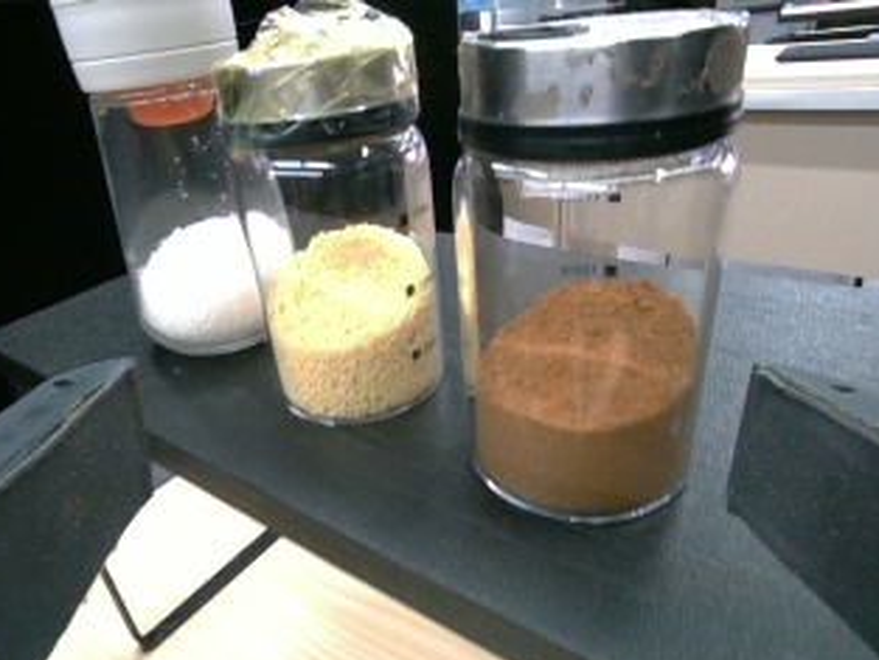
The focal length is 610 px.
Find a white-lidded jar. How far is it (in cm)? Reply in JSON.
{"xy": [144, 46], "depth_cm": 19.0}
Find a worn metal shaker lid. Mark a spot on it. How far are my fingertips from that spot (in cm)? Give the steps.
Where the fingertips would meet: at (426, 372), depth: about 11.2 cm
Worn metal shaker lid: at (616, 85), depth: about 10.1 cm
Forward = object depth - fingertip depth = 10.1 - 11.2 = -1.1 cm
Right of the fingertips: about 3.1 cm
Down from the fingertips: about -4.8 cm
Total distance = sqrt(forward^2 + right^2 + down^2) = sqrt((-1.1)^2 + 3.1^2 + (-4.8)^2) = 5.8 cm
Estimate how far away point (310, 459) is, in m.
0.181
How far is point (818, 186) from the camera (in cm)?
128.6
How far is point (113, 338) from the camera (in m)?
0.271
